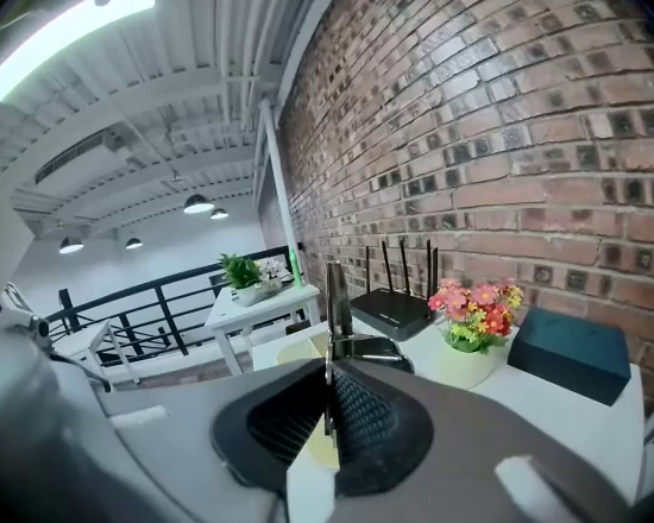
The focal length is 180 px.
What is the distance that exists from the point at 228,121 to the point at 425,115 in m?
2.42

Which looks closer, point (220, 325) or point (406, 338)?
point (406, 338)

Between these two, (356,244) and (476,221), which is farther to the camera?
(356,244)

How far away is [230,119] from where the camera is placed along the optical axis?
1760 mm

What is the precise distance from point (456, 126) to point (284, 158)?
67.18 inches

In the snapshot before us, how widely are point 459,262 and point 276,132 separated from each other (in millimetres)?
2106

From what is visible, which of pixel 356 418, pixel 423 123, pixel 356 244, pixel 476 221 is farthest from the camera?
pixel 356 244

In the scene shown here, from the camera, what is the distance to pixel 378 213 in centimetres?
72.2

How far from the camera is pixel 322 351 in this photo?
0.867ft

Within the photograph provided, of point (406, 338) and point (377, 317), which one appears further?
point (377, 317)

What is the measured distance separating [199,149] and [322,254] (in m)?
2.88

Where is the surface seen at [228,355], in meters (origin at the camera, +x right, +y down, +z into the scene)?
(-0.492, 0.462, 0.763)

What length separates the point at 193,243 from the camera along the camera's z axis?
4.13 meters

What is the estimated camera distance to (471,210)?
382 millimetres

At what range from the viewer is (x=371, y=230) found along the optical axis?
793 millimetres

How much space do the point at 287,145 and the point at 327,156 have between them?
2.772ft

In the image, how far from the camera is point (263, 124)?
172.8 cm

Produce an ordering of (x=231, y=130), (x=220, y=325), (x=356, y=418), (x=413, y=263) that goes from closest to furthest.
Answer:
1. (x=356, y=418)
2. (x=413, y=263)
3. (x=220, y=325)
4. (x=231, y=130)

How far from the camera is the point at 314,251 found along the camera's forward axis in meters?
1.56

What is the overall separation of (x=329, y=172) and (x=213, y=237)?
4.53 metres

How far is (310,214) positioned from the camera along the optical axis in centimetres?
142.2

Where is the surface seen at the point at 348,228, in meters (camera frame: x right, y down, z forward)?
(0.118, -0.178, 0.963)

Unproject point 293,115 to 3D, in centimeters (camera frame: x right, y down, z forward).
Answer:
(-28.0, -118.9, 124.7)
